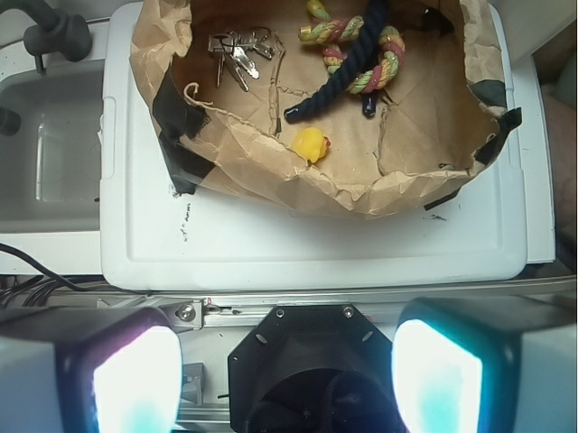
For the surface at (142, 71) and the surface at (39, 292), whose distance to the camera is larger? the surface at (39, 292)
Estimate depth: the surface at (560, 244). 274 mm
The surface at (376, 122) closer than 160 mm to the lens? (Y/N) N
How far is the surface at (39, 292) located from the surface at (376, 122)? 380 mm
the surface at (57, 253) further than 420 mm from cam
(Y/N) N
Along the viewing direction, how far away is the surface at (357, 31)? 258 mm
